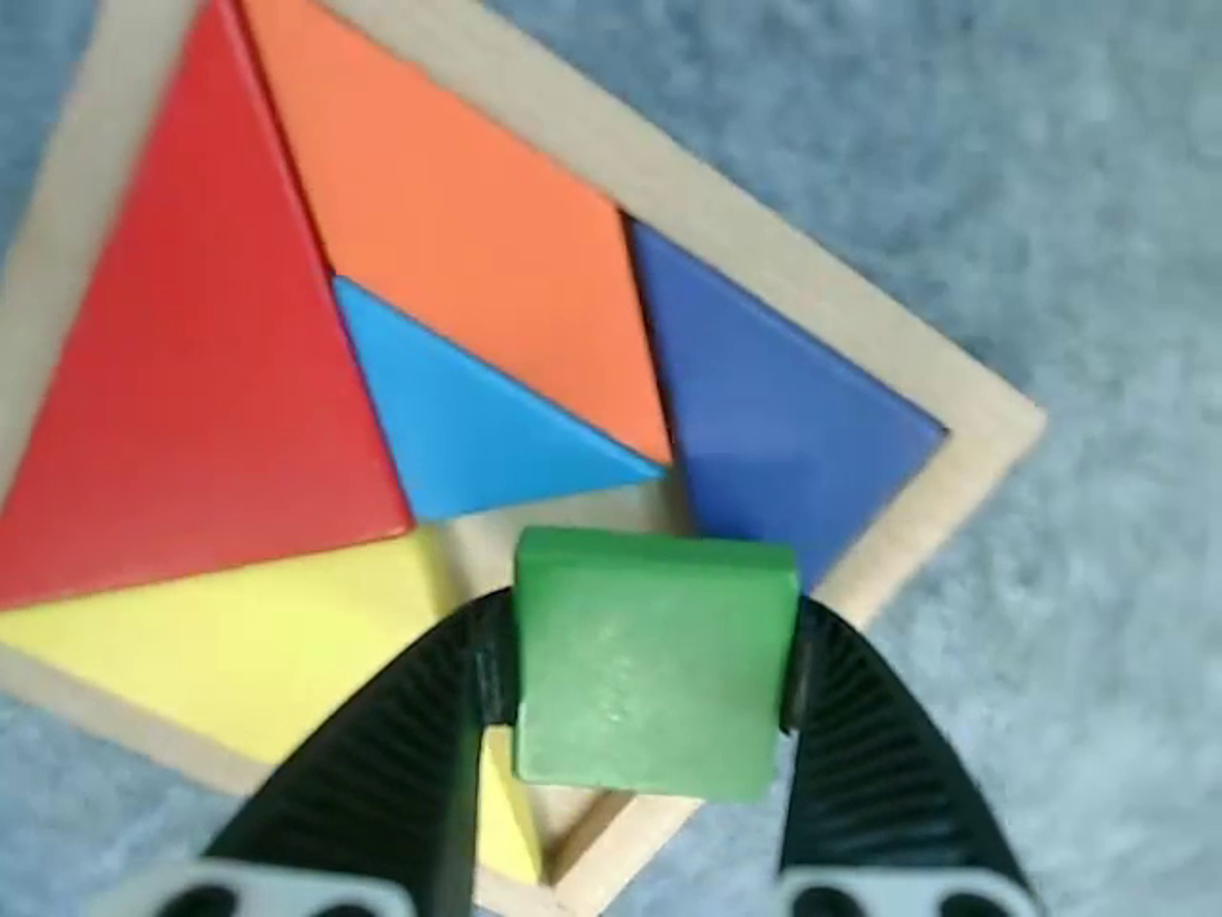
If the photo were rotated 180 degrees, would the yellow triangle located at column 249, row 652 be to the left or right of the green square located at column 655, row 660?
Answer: right
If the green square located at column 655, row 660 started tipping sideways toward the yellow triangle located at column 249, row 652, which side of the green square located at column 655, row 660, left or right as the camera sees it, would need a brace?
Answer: left
